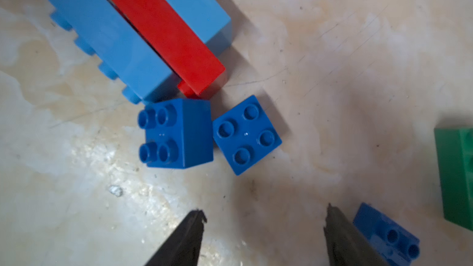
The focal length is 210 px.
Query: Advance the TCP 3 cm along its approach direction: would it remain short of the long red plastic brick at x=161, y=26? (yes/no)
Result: yes
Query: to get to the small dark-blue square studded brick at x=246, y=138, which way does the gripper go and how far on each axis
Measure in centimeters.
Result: 0.9 cm left, then 2.3 cm up, then 3.4 cm forward
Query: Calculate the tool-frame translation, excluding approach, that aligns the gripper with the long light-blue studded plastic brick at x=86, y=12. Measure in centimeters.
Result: 8.6 cm left, then 8.3 cm up
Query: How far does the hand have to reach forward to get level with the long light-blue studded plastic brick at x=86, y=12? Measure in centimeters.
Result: 4.4 cm
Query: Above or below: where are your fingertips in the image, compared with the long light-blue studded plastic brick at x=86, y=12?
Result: below
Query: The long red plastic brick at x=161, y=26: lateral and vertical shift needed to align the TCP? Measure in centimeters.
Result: 5.2 cm left, then 7.7 cm up
